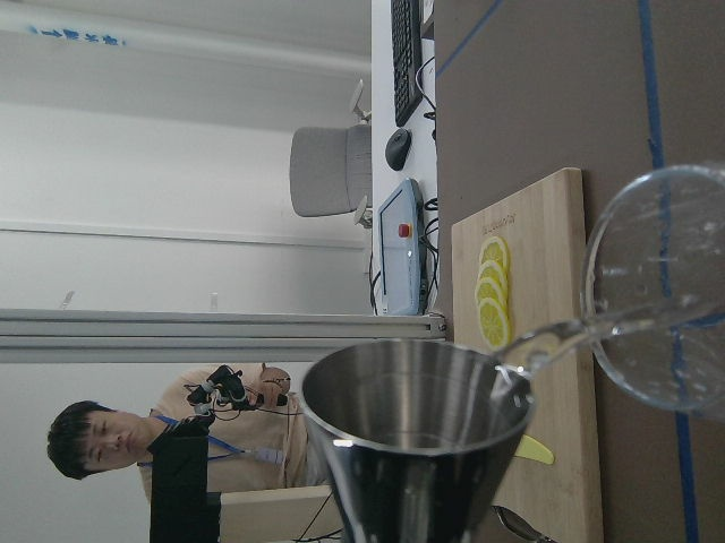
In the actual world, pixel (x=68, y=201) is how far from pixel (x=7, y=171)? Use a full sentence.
The Euclidean distance from pixel (x=68, y=201) to pixel (x=7, y=171) measures 1.0 feet.
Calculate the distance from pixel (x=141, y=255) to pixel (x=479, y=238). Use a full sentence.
Pixel (x=479, y=238) lies at a distance from pixel (x=141, y=255) of about 7.4 feet.
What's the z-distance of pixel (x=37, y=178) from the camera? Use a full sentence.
Relative to the camera, pixel (x=37, y=178) sits at a depth of 8.1 feet.
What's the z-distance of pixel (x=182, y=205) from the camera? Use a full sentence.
From the viewpoint of this photo, pixel (x=182, y=205) is 8.6 feet away.
